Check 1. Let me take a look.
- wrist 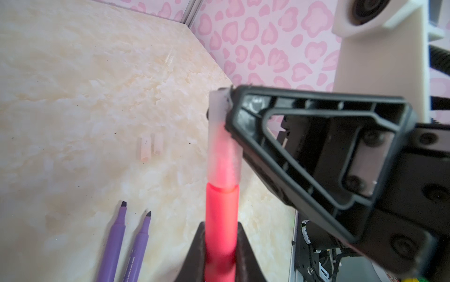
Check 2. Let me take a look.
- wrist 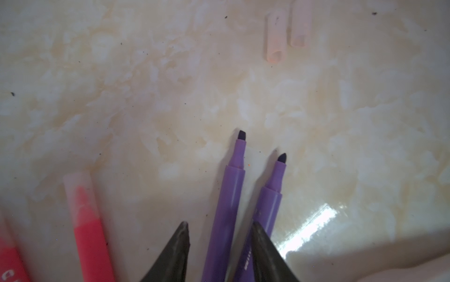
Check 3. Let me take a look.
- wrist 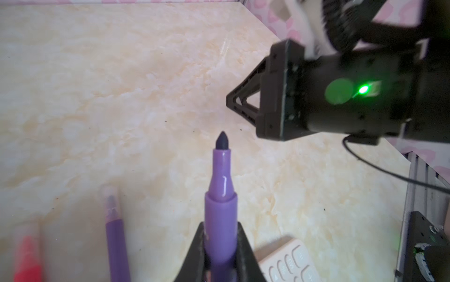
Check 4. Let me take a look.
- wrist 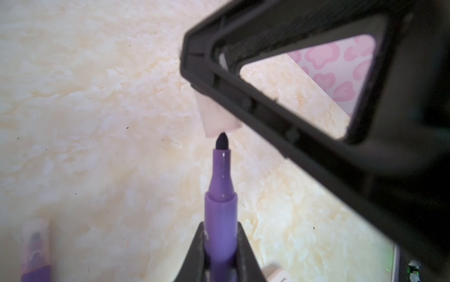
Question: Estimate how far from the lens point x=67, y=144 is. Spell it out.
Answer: Seventeen centimetres

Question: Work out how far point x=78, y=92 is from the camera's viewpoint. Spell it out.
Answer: Twenty-one centimetres

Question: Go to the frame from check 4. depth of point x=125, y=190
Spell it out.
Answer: Seventeen centimetres

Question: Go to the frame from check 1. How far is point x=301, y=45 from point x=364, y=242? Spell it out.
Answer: Sixty-two centimetres

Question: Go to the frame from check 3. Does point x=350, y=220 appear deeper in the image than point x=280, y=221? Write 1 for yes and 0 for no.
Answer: 1

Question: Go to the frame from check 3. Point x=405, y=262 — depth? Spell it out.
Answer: Twenty-six centimetres

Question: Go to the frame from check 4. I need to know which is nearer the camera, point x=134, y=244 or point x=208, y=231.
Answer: Point x=208, y=231

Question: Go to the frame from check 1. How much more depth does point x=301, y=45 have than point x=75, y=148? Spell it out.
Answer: Thirty-four centimetres

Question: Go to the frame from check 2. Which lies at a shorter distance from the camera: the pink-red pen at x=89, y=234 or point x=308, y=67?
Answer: The pink-red pen at x=89, y=234

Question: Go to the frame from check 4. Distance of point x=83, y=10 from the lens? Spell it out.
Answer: Twenty-seven centimetres

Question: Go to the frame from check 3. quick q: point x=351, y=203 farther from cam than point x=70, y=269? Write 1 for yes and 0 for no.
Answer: 1

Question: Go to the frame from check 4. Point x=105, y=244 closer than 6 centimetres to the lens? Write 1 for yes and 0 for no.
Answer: 0

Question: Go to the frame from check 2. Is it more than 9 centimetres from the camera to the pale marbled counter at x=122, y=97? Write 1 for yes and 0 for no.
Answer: 1

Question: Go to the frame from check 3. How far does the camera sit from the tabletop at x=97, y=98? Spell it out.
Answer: Twenty-three centimetres

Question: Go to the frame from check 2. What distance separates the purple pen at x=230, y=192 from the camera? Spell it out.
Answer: Eleven centimetres

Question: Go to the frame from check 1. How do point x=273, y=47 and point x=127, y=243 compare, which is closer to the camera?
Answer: Point x=127, y=243

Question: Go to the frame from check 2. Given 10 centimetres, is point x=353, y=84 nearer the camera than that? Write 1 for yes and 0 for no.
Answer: 0

